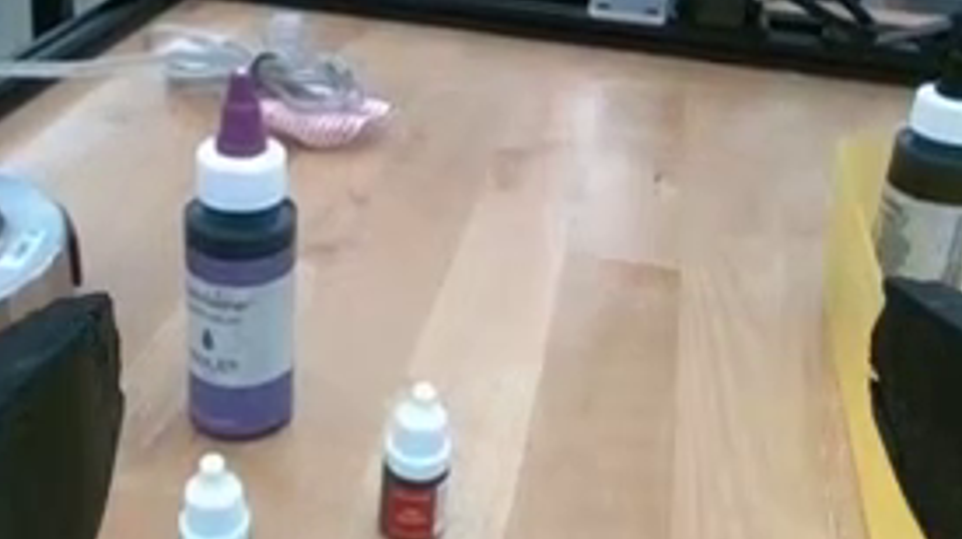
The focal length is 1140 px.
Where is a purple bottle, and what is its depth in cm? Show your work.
Location: (239, 211)
Edges: (241, 75), (241, 435)
Size in pixels = 435 - 75 = 360 px
True size ≈ 11.4 cm
Depth = focal length · true size / size in pixels = 1140 · 11.4 / 360 = 36.1 cm
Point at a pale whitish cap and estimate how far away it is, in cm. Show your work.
Location: (418, 442)
Edges: (418, 383), (418, 477)
Size in pixels = 477 - 383 = 94 px
True size ≈ 2.6 cm
Depth = focal length · true size / size in pixels = 1140 · 2.6 / 94 = 31.5 cm
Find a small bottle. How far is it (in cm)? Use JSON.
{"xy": [215, 505], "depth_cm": 28.2}
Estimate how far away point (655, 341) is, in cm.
42.7
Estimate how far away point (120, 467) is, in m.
0.347
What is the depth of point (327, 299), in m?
0.444
